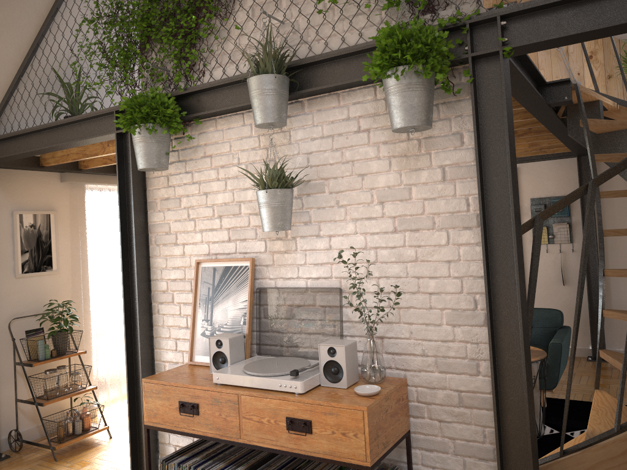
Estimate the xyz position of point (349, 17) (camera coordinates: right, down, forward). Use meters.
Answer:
(0.18, -0.96, 2.67)

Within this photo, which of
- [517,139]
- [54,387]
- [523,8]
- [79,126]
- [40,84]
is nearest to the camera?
[523,8]

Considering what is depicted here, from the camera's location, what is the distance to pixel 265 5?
2.93m

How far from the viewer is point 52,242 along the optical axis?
16.3 feet

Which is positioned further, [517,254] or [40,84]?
[40,84]

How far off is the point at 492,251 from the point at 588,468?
96 centimetres

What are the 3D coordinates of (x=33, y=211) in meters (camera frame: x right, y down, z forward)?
(-2.49, 0.00, 4.83)

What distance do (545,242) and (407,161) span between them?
4.74 m

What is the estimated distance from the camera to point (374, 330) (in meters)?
2.47

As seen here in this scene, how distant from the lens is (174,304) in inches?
129

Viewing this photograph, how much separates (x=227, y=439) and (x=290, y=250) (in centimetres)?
95

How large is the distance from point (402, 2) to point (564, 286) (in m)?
5.23

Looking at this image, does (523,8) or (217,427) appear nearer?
(523,8)

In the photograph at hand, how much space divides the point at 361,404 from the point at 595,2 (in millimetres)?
1805

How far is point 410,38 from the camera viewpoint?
7.39 feet

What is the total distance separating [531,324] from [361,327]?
30.3 inches

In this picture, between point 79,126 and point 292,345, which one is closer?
point 292,345

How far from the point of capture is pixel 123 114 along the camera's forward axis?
3.07 meters

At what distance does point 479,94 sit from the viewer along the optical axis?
231 centimetres

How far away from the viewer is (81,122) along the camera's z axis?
12.0ft

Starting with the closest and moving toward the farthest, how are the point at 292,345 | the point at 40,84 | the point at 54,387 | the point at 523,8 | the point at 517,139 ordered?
the point at 523,8, the point at 292,345, the point at 40,84, the point at 54,387, the point at 517,139

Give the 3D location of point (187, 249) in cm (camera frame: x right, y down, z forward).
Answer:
(-75, 23, 322)

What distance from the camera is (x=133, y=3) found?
10.7 ft
